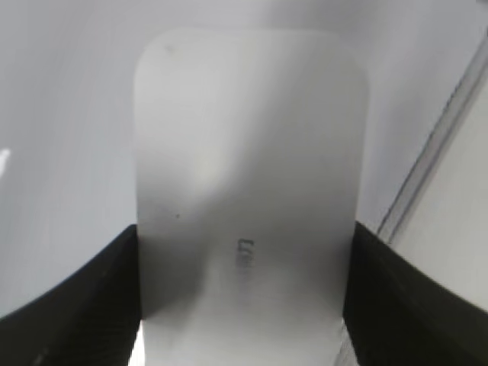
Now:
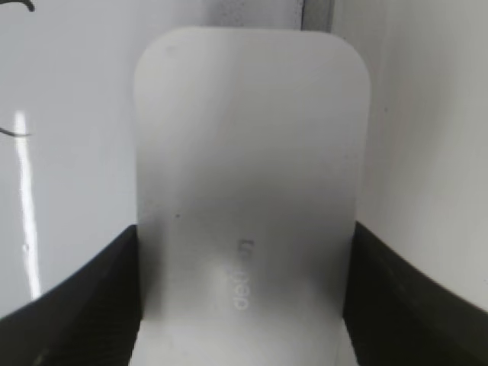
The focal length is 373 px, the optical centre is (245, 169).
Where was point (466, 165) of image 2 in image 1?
hidden
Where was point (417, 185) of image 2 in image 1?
hidden
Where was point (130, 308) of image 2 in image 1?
on the gripper
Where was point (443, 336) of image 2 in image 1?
on the gripper
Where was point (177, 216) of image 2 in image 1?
moved
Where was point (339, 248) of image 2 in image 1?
on the gripper
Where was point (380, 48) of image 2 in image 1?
[438, 228]
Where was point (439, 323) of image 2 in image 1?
on the gripper
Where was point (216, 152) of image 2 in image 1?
hidden
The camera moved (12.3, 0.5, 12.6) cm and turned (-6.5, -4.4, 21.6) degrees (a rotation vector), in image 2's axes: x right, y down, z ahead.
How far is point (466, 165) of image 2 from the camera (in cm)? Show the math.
Match in image 1: hidden, so can't triangulate
Depth ≈ 18.4 cm
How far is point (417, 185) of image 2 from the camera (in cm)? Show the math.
Match in image 1: hidden, so can't triangulate
Depth ≈ 18.8 cm
